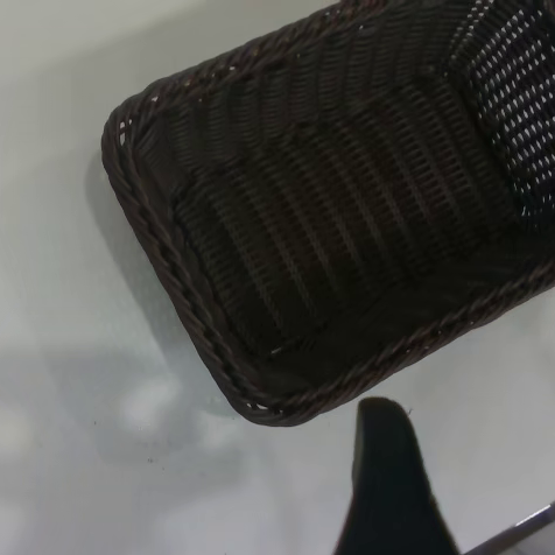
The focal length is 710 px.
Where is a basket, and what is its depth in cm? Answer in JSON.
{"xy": [345, 191], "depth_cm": 49.0}
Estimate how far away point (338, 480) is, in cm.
48.4
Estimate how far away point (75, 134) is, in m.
0.477
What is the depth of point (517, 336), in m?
0.528
